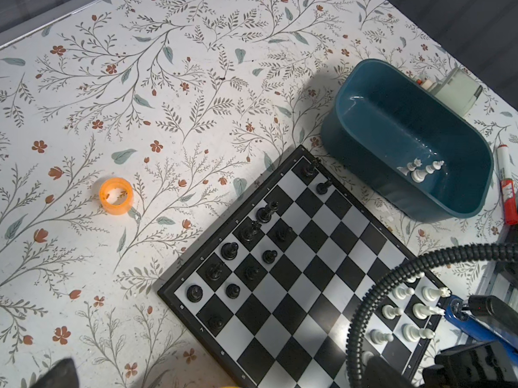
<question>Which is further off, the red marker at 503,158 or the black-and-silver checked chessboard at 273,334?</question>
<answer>red marker</answer>
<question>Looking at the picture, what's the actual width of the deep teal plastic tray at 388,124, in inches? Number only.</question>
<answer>6.8</answer>
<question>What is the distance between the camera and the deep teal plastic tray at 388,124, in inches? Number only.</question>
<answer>19.5</answer>
